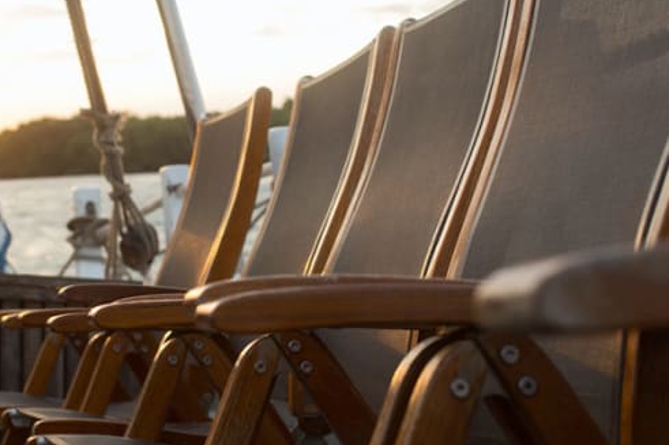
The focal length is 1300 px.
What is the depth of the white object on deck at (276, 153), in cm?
327.1
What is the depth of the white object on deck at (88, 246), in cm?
519.1
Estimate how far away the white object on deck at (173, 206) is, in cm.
401.6
